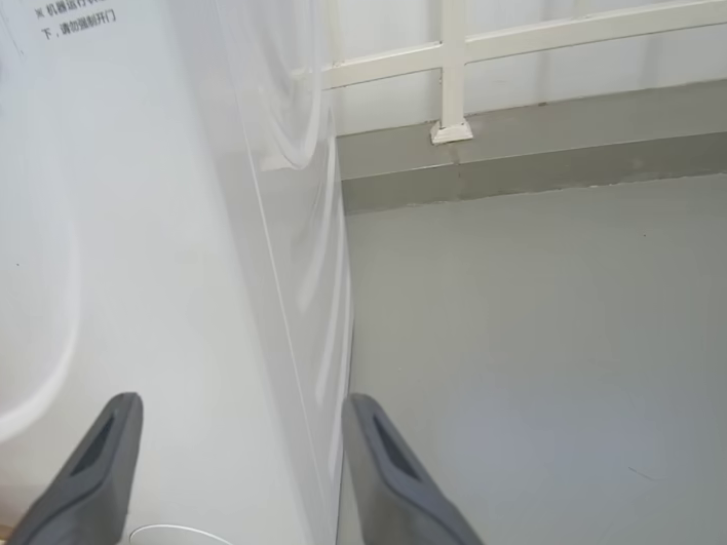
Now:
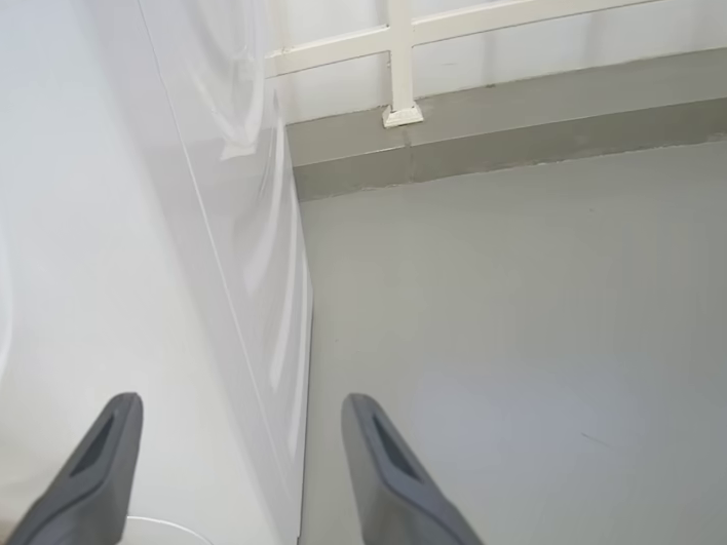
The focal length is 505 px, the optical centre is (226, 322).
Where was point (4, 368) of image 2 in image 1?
[64, 375]
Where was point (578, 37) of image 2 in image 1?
[636, 58]
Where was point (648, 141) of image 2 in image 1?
[707, 166]
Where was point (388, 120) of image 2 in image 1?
[437, 136]
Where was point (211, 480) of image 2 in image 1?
[255, 494]
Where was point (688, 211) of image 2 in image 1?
out of view
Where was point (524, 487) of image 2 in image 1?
[568, 518]
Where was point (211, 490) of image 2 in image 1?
[254, 503]
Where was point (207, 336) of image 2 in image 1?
[265, 354]
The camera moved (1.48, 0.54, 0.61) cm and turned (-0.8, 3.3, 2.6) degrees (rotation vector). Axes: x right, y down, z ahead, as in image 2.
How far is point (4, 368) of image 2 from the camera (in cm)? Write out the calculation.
Same point in image 1: (64, 375)
Lens distortion: small
Corrected for the turn = (64, 375) rotated by (0.8, -3.3, -2.6) degrees = (34, 377)
Parallax in x = 34 - 4 = 30 px
Pixels from centre = 34 - 226 = -192 px
Depth = (focal length * move right - pixels from centre * move ahead) / parallax = (505 * 1.48 - (-192) * 0.61) / 30 = (747.4 - (-117.12)) / 30 = 864.52 / 30 = 28.8 cm
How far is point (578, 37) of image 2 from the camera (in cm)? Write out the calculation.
Same point in image 1: (636, 58)
Lens distortion: too large to triangulate
Estimated depth: about 87.5 cm
